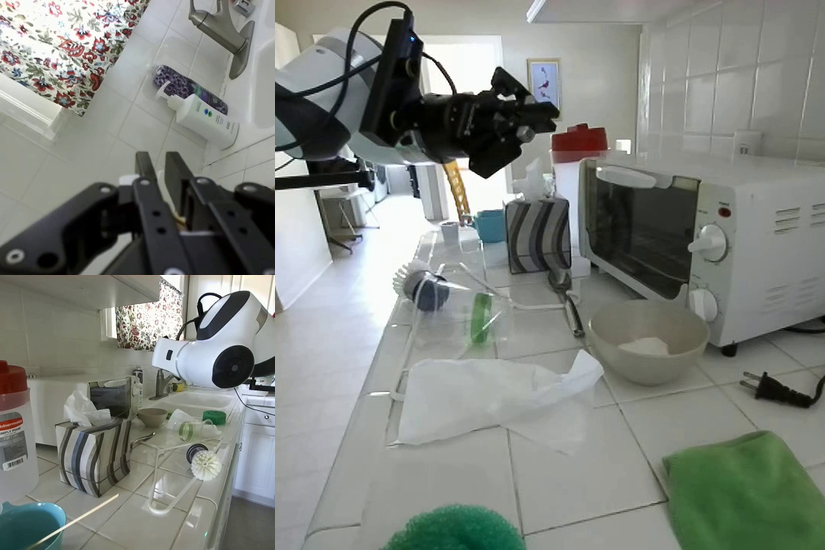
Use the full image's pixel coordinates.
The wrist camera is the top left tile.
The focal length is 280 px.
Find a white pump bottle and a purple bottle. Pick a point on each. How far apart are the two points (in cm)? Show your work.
White pump bottle: at (207, 118), depth ≈ 62.8 cm
Purple bottle: at (186, 86), depth ≈ 72.9 cm
Gap across the image ≈ 9.3 cm
Depth gap = 72.9 - 62.8 = 10.1 cm
Total distance = √(gap across the image² + depth gap²) = √(9.3² + 10.1²) = 13.7 cm
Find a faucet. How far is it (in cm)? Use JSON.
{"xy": [220, 30], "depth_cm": 85.6}
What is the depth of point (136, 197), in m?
0.11
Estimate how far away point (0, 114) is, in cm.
55.7
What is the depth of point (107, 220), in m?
0.12
